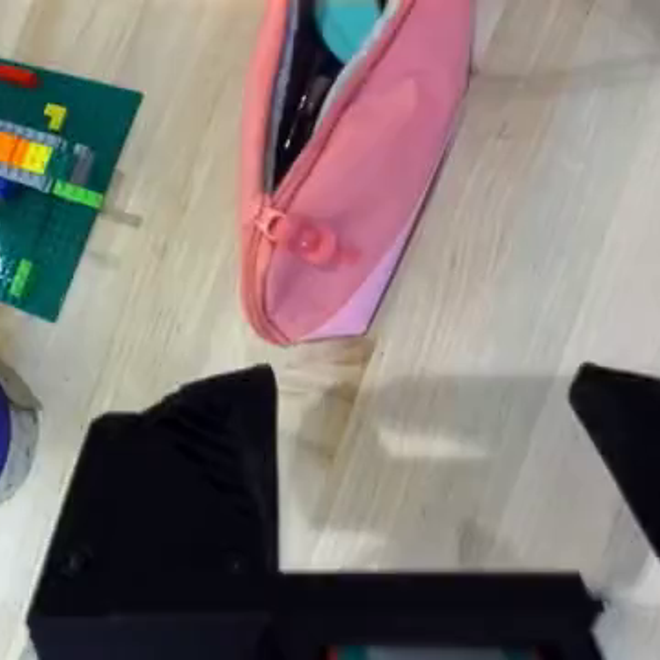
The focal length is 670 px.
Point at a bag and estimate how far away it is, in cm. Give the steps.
Position in the image: (341, 158)
Edge pixels: (345, 336), (360, 46)
Apparent size = √((360 − 345)² + (336 − 46)²) = 290 px
Physical size ≈ 14.2 cm
Distance = focal length × physical size ÷ apparent size = 670 × 14.2 ÷ 290 = 32.8 cm
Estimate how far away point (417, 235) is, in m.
0.372
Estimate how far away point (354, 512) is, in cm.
36.0
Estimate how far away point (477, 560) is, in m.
0.339
